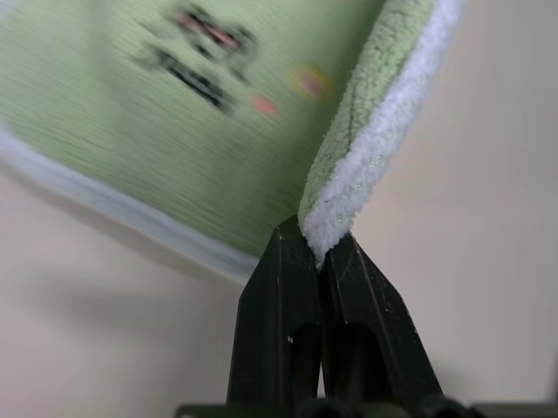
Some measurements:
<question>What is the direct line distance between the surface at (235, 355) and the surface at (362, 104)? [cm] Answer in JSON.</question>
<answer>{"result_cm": 5.4}</answer>
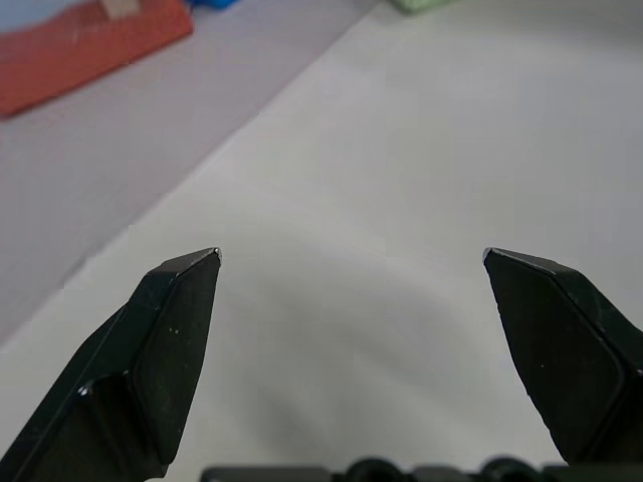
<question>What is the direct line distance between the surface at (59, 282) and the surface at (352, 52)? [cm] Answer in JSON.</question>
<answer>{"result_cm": 27.5}</answer>
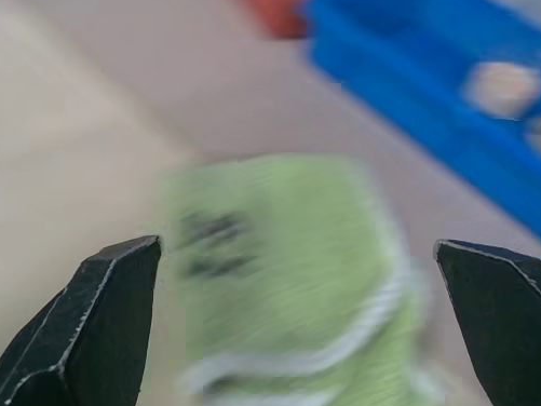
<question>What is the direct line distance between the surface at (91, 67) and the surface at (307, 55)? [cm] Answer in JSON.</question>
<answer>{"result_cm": 19.5}</answer>
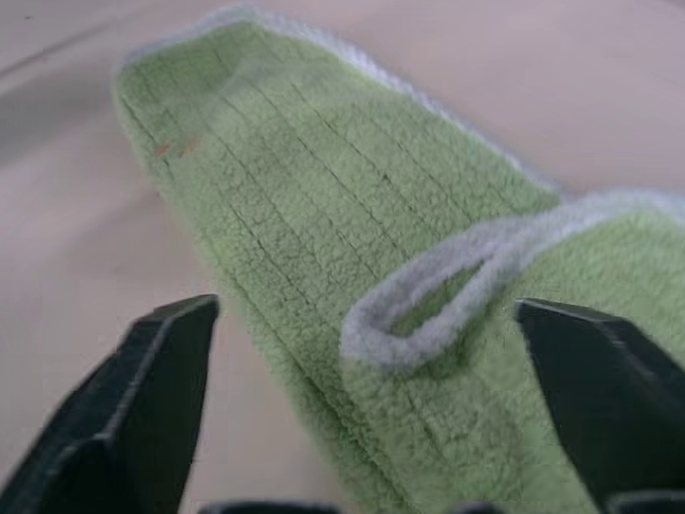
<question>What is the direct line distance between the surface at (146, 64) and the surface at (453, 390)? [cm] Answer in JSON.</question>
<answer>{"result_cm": 19.8}</answer>
